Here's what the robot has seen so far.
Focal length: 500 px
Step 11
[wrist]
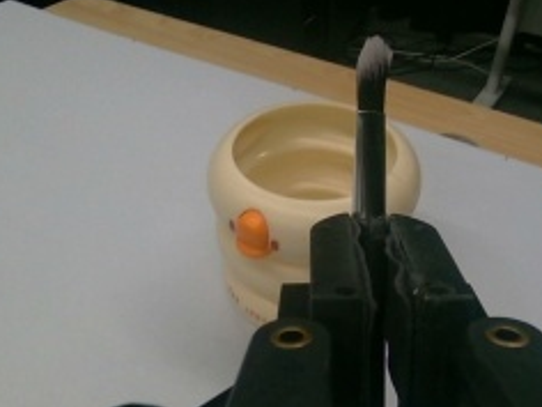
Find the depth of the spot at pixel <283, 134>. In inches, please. Approximately 10.9 inches.
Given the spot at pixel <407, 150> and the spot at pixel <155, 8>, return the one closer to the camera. The spot at pixel <407, 150>.
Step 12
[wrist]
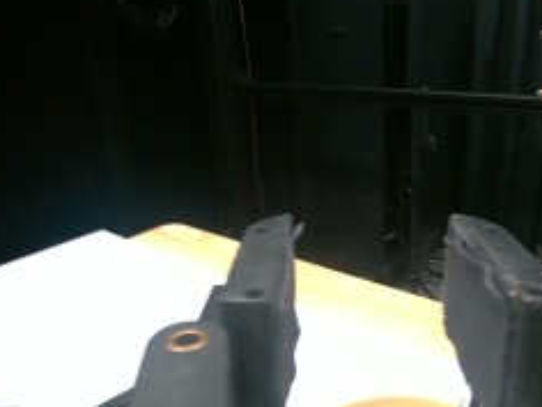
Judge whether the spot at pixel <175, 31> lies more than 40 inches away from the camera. Yes.
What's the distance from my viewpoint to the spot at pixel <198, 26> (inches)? Approximately 54.4 inches.
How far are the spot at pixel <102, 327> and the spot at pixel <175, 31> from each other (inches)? Approximately 44.8 inches.
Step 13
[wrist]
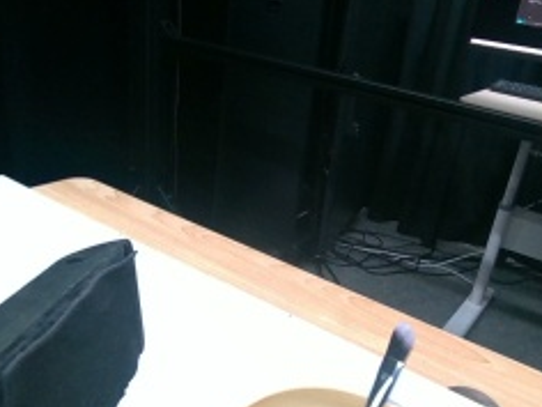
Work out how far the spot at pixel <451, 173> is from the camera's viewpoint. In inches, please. Approximately 78.2 inches.
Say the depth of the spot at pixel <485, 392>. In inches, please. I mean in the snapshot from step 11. Approximately 2.3 inches.
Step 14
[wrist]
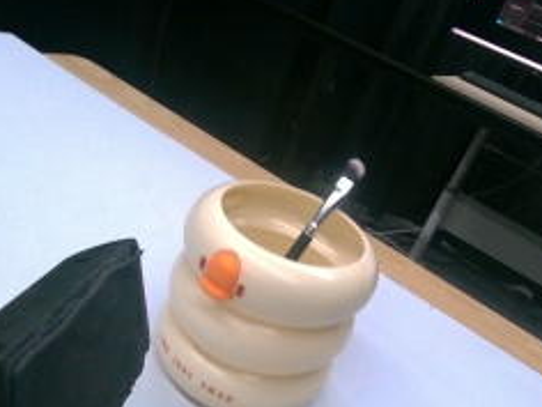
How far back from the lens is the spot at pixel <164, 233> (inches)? Approximately 15.6 inches.
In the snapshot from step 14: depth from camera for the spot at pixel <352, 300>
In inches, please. Approximately 9.3 inches.
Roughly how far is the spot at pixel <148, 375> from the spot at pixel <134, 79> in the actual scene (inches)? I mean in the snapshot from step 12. Approximately 54.6 inches.
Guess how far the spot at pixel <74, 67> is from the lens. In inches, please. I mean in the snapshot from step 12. Approximately 49.3 inches.
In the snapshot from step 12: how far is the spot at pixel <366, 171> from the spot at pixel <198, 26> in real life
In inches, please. Approximately 24.9 inches.
